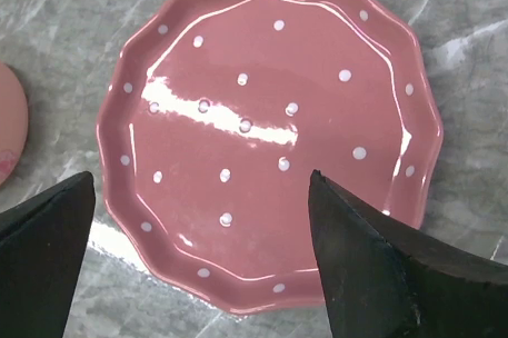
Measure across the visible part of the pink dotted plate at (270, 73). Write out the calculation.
Actual span ≈ 19.1 cm
Edges: (131, 239), (406, 26)
Span in the image = √((406 − 131)² + (239 − 26)²) = 348 px
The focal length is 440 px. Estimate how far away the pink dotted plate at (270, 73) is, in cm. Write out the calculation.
Distance from the camera = focal length × actual span ÷ span in the image = 440 × 19.1 ÷ 348 = 24.1 cm
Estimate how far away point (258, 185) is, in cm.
25.1
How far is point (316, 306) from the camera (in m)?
0.24
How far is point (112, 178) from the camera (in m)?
0.27
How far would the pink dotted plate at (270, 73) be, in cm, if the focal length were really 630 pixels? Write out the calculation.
Distance from the camera = focal length × actual span ÷ span in the image = 630 × 19.1 ÷ 348 = 34.6 cm
